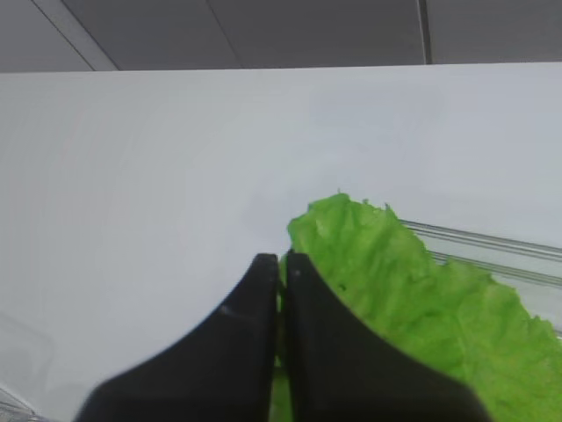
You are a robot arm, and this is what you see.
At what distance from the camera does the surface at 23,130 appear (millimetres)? 493 mm
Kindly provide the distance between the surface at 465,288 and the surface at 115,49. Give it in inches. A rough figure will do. 42 in
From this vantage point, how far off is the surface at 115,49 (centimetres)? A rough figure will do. 103 cm
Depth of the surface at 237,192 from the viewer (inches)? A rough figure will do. 13 in
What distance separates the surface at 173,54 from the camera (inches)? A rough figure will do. 38 in
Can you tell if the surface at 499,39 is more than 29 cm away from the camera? yes
